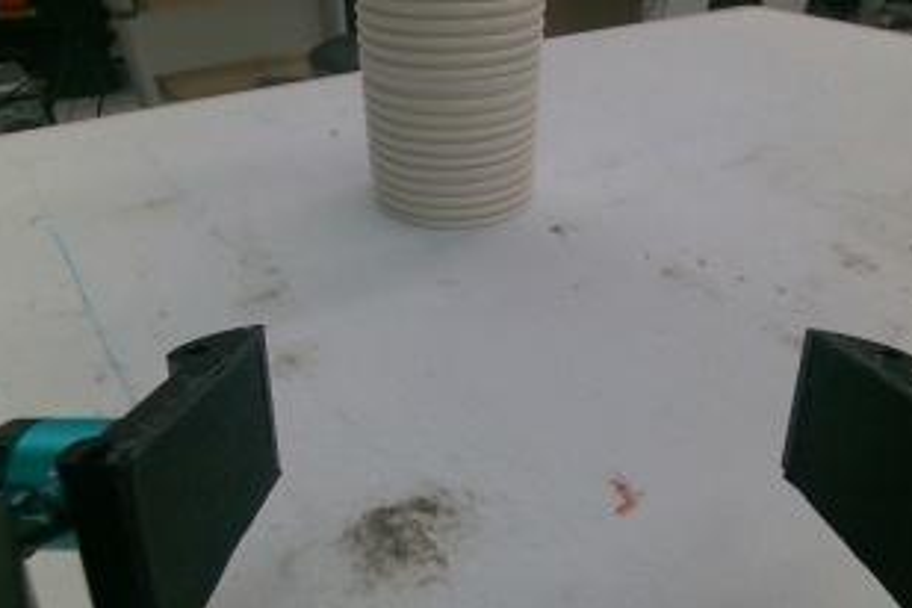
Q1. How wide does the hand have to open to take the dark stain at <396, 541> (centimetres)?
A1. 2.8 cm

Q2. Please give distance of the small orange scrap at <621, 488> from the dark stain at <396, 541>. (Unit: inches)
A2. 2.3 in

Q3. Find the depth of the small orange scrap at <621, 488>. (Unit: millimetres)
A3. 162 mm

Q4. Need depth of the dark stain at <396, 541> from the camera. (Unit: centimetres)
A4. 14.9 cm

